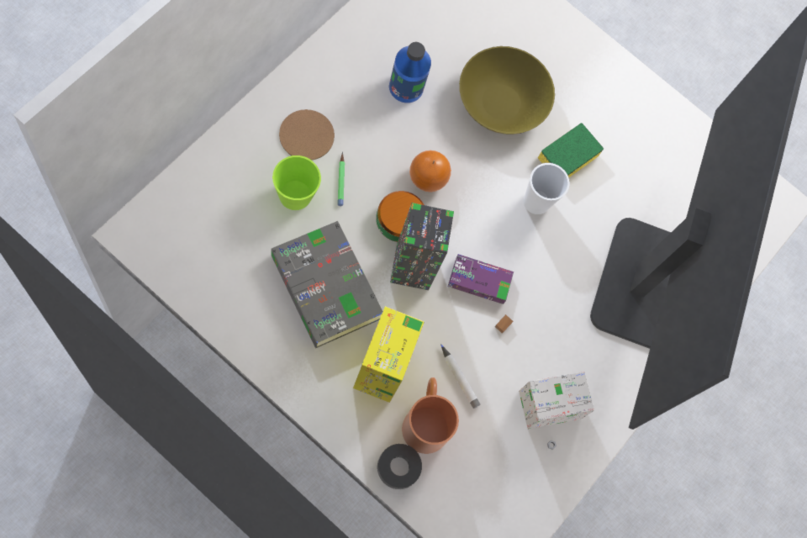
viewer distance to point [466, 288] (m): 1.85
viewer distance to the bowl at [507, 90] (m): 2.00
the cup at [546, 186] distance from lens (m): 1.92
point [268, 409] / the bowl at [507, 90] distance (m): 1.01
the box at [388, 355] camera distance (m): 1.64
